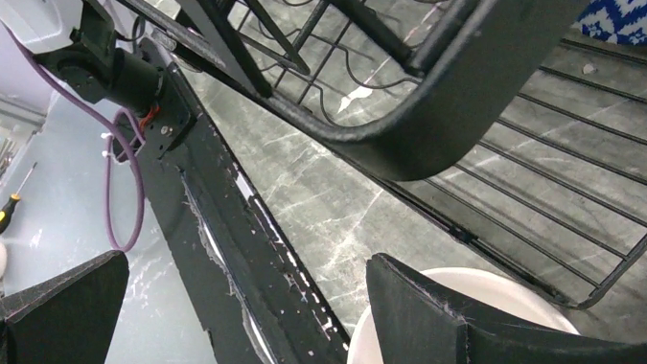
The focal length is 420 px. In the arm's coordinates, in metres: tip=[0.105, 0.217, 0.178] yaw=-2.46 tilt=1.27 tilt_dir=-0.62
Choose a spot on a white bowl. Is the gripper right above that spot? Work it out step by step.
White bowl: at (493, 289)
Spot straight below the gripper: (422, 296)
Gap right in the image: about 0.054 m
Gap up in the image: about -0.004 m
Image right, in the arm's axes = (cos(yaw), sin(yaw)) = (cos(-2.46), sin(-2.46)) = (-0.777, -0.630)
Image up, in the arm's axes = (-sin(yaw), cos(yaw)) = (0.630, -0.777)
Move = gap right * image right + gap up * image up = 0.054 * (-0.777, -0.630) + (-0.004) * (0.630, -0.777) = (-0.044, -0.031) m
Goal = tip + move = (0.105, 0.217) + (-0.044, -0.031) = (0.061, 0.186) m
Distance to move = sqrt((-0.044)^2 + (-0.031)^2) = 0.054 m
Lined up (within 0.02 m)? 0.054 >= 0.02, so no
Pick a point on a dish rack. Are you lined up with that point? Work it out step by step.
Dish rack: at (378, 86)
Spot straight below the gripper: (422, 296)
Gap right in the image: about -0.017 m
Gap up in the image: about 0.165 m
Image right, in the arm's axes = (cos(yaw), sin(yaw)) = (cos(-2.46), sin(-2.46)) = (-0.777, -0.630)
Image up, in the arm's axes = (-sin(yaw), cos(yaw)) = (0.630, -0.777)
Move = gap right * image right + gap up * image up = -0.017 * (-0.777, -0.630) + 0.165 * (0.630, -0.777) = (0.117, -0.117) m
Goal = tip + move = (0.105, 0.217) + (0.117, -0.117) = (0.222, 0.100) m
Distance to move = sqrt(0.117^2 + (-0.117)^2) = 0.165 m
Lined up (within 0.02 m)? 0.165 >= 0.02, so no
